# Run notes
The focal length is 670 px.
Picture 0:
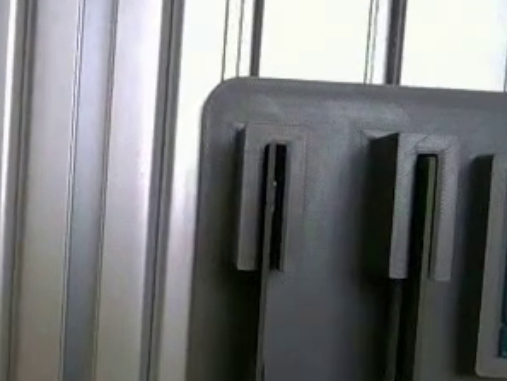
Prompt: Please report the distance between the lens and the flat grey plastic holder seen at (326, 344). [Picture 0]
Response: The estimated depth of the flat grey plastic holder seen at (326, 344) from the camera is 18.4 centimetres.

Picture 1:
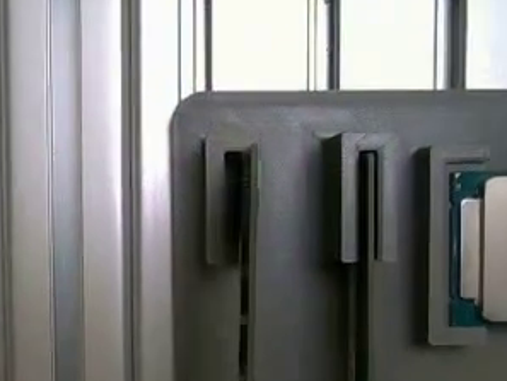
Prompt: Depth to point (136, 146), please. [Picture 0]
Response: From where the picture was taken, point (136, 146) is about 18.8 centimetres away.

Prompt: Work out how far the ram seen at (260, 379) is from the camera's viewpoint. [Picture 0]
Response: The ram seen at (260, 379) has a depth from the camera of 17.0 centimetres.

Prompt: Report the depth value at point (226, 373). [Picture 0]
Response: The distance from the camera to point (226, 373) is 18.4 centimetres.

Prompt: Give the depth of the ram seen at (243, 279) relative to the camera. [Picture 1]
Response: Seen from the camera, the ram seen at (243, 279) lies at a depth of 19.7 centimetres.

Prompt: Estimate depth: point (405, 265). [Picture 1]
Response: By my estimate, point (405, 265) is 20.6 centimetres from the camera.

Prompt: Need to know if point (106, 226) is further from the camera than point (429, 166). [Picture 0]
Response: yes

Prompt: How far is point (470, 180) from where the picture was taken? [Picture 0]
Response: The picture puts point (470, 180) at a depth of 18.8 centimetres.

